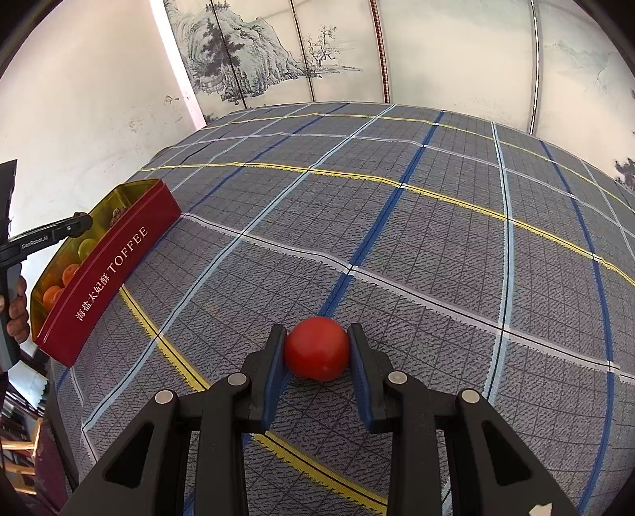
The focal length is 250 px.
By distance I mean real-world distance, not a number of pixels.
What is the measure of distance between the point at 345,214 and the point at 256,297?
3.76 inches

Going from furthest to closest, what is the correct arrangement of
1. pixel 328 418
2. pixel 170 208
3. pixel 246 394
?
1. pixel 170 208
2. pixel 328 418
3. pixel 246 394

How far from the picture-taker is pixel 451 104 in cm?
57.9

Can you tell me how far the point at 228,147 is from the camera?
0.391 m

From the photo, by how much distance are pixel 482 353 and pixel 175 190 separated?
39.9cm

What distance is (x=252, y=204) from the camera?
0.770 ft

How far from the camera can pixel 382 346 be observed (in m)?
0.120

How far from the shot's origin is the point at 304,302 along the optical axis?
14.7 cm

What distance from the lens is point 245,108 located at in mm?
1268

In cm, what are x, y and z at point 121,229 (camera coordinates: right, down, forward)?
(-19.5, -3.1, 18.8)

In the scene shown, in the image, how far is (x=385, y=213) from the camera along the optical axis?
190mm

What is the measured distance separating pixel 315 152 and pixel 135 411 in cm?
32.2

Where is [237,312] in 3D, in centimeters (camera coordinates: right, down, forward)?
(-5.1, 3.5, 15.0)

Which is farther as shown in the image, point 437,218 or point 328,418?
point 437,218

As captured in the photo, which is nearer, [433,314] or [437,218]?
[433,314]

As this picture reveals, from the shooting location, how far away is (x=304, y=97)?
3.415 ft

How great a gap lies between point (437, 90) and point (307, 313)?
31.44 inches

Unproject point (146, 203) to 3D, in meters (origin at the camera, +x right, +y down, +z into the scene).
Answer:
(-0.179, -0.060, 0.211)

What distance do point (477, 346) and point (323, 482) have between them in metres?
0.104

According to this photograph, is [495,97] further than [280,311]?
Yes

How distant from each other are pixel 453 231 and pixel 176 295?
21.8 cm

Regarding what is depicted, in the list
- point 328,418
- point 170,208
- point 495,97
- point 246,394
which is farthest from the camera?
point 495,97

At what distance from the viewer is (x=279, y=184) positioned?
251 millimetres
